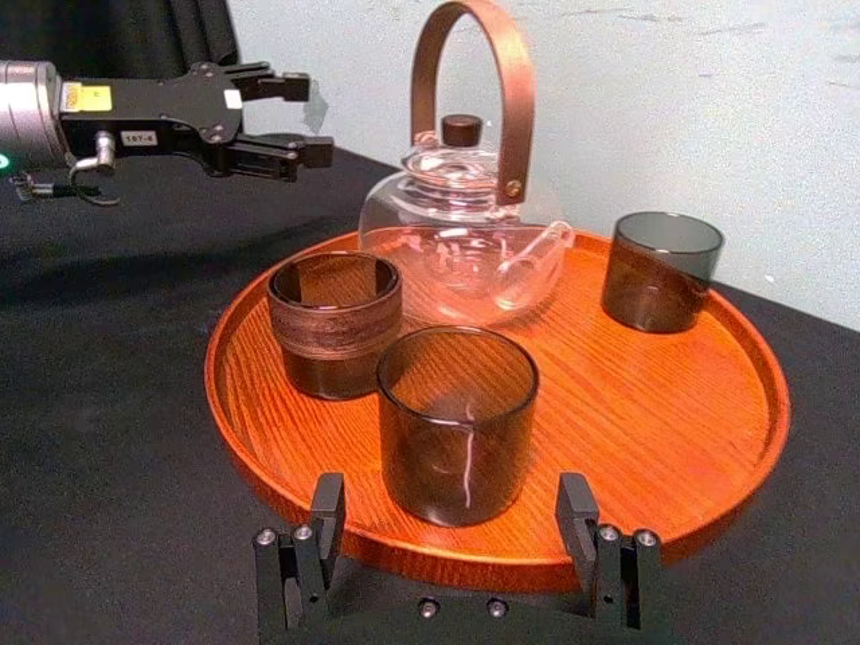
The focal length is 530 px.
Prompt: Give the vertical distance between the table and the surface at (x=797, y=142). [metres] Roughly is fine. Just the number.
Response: 0.11

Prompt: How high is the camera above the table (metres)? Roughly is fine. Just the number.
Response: 0.19

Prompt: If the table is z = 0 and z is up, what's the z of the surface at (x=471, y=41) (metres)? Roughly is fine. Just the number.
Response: 0.15

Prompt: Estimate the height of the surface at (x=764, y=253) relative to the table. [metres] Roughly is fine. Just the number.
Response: 0.03

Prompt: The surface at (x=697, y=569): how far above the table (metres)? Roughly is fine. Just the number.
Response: 0.00

